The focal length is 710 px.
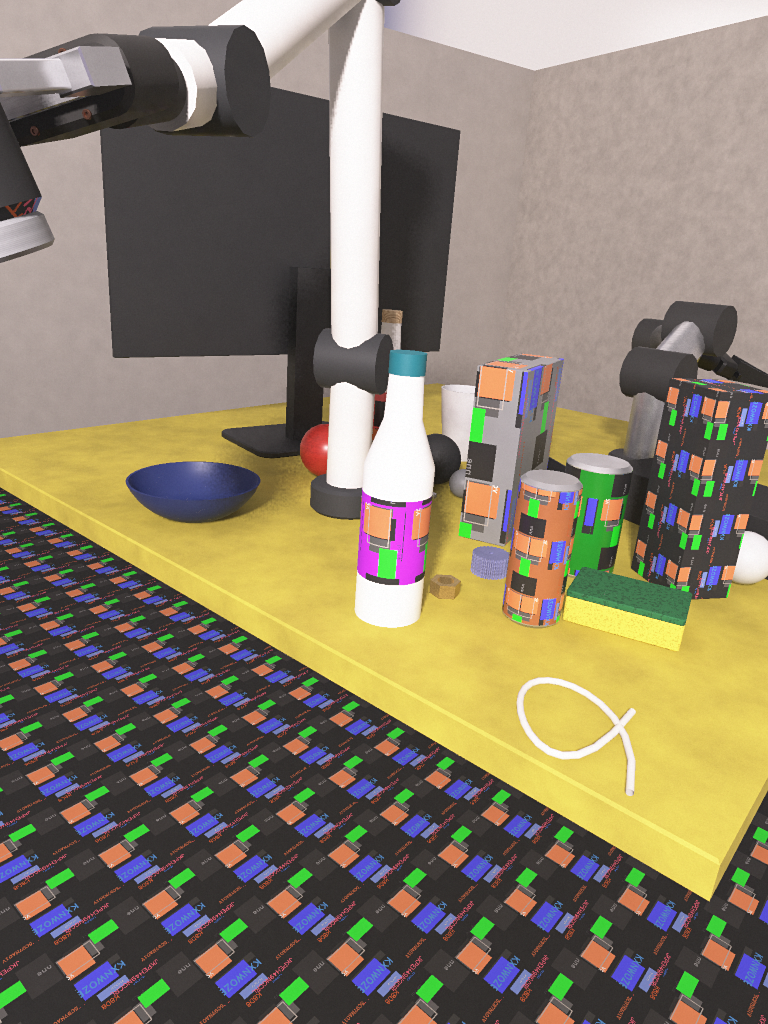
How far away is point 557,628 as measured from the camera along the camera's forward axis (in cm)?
63.2

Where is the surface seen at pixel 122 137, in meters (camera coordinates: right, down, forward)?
(-0.333, -0.477, 0.900)

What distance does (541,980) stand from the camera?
132.4 centimetres

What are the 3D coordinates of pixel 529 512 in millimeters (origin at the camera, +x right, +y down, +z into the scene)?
(123, 0, 597)

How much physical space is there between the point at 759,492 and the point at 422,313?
25.92 inches

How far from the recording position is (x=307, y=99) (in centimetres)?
102.9

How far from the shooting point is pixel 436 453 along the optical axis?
978mm

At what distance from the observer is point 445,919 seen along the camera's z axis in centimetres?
143.3

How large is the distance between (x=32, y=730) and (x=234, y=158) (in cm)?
158.3

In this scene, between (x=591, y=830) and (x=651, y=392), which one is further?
(x=651, y=392)

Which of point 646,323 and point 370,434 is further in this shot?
point 646,323

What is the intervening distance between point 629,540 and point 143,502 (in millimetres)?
571

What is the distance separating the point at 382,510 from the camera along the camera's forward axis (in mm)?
579

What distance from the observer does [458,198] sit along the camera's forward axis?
465.4cm

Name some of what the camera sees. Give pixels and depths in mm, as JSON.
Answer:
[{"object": "nut", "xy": [445, 586], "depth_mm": 667}, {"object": "bowl", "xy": [193, 487], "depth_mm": 887}]

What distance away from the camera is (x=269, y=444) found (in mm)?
1128

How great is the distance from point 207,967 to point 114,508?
3.159 ft

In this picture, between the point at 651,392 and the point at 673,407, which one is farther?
the point at 651,392
